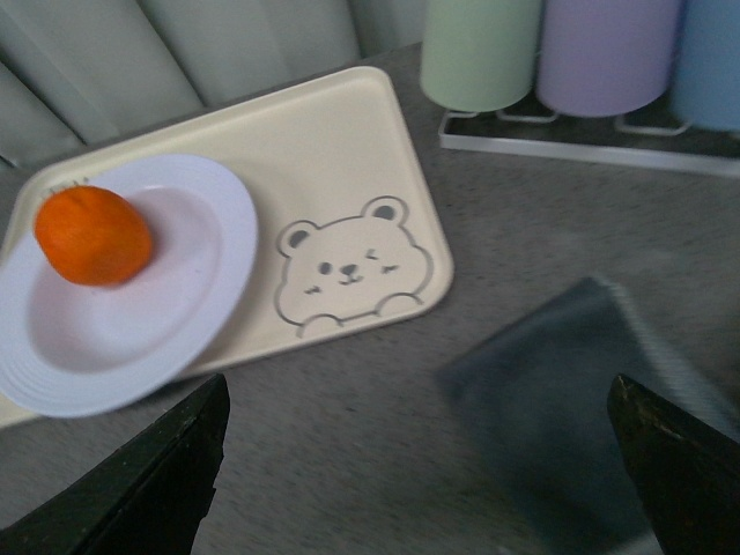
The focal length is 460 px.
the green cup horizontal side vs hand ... right
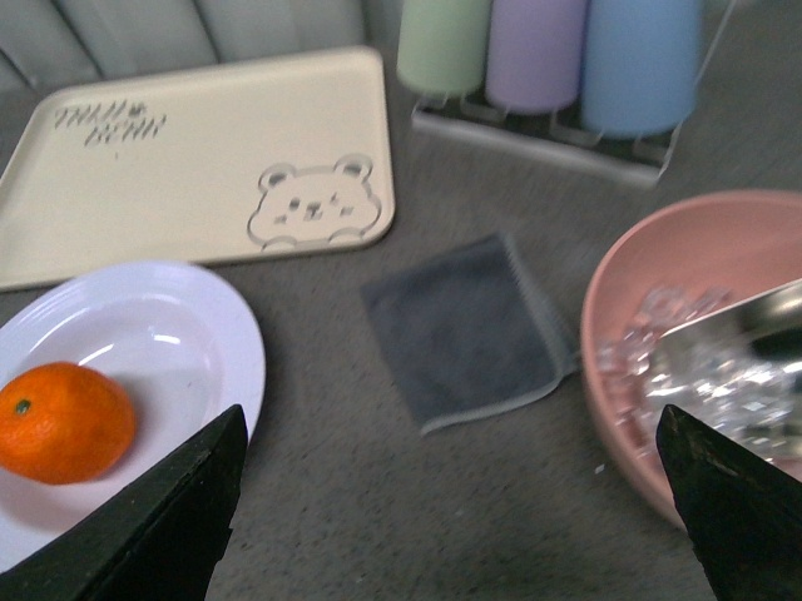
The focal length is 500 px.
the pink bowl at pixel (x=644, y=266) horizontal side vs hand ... right
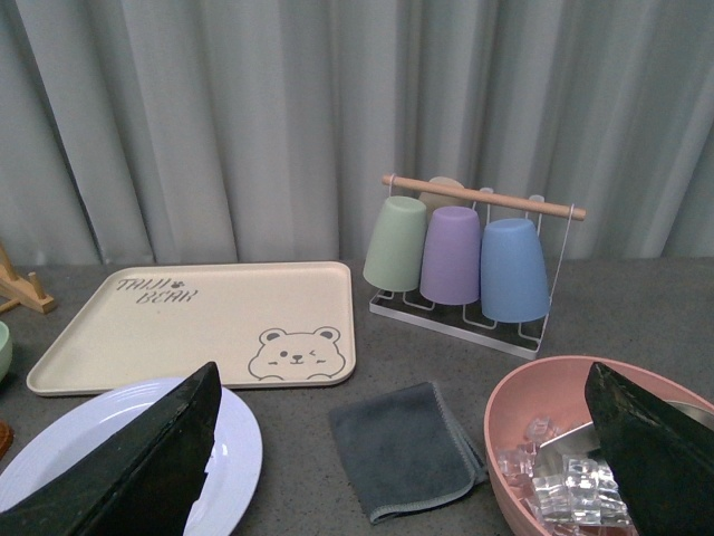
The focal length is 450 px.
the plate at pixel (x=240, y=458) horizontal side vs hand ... left
